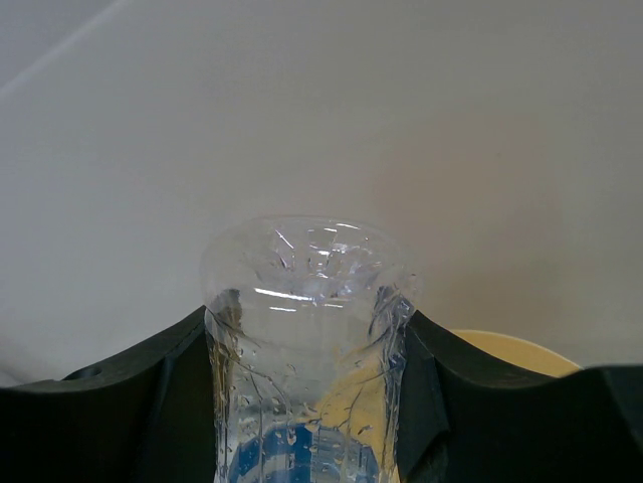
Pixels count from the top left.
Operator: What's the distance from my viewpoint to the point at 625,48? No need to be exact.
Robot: roughly 0.21 meters
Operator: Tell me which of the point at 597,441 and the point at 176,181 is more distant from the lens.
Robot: the point at 176,181
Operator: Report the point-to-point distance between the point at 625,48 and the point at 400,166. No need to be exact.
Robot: roughly 0.14 meters
